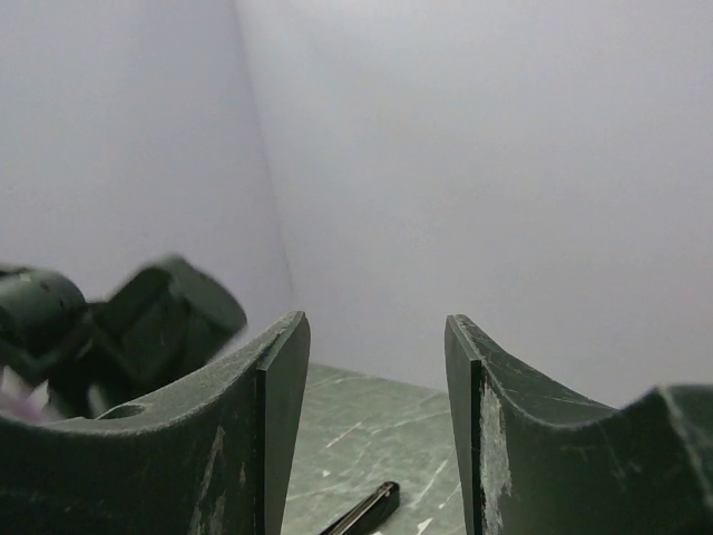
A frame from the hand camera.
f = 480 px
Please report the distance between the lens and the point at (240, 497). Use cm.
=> ~8.6 centimetres
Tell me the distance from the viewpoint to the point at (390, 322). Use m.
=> ~0.915 metres
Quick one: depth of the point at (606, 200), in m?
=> ~0.603 metres
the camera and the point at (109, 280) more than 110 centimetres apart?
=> no
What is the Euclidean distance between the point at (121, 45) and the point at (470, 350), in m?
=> ~0.896 metres
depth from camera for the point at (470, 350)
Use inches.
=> ~4.1 inches
